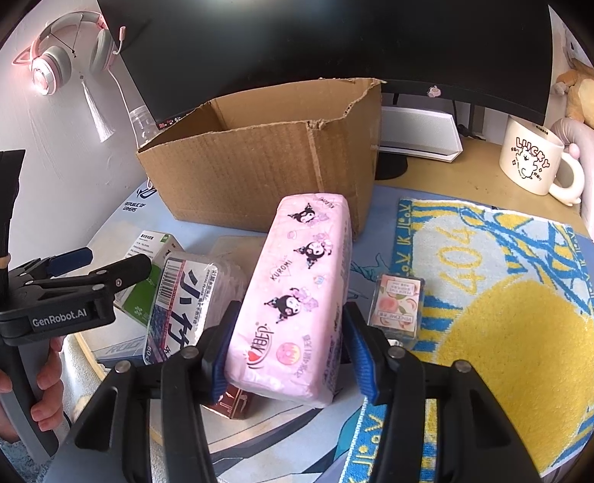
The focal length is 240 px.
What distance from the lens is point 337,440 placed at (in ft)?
0.320

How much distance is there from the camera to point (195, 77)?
10.11 inches

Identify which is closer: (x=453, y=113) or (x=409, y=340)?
(x=409, y=340)

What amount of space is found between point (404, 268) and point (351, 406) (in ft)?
0.345

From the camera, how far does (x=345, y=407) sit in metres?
0.111

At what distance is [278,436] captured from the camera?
104 mm

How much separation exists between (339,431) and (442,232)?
173mm

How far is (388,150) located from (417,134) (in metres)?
0.048

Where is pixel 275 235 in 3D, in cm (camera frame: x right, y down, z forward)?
(-1.1, -0.3, 11.9)

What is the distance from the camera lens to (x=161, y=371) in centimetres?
6.4

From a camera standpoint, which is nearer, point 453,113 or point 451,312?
point 451,312

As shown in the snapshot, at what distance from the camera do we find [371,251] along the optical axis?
0.607 feet

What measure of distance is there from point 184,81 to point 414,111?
32.3cm

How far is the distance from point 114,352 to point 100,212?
0.355 metres

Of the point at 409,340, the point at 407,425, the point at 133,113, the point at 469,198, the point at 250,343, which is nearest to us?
the point at 407,425

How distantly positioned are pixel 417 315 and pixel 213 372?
0.111 metres

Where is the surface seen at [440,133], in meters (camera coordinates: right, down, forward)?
(0.178, -0.134, 0.231)

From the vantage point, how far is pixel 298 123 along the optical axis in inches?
4.52

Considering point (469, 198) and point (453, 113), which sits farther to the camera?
point (453, 113)

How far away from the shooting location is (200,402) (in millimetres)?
59

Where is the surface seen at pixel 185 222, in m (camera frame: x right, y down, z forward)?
(-0.137, -0.024, 0.267)

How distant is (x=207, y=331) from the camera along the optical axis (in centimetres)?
8.6

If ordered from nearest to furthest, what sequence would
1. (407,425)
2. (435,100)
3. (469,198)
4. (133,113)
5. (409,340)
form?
(407,425) → (409,340) → (469,198) → (435,100) → (133,113)
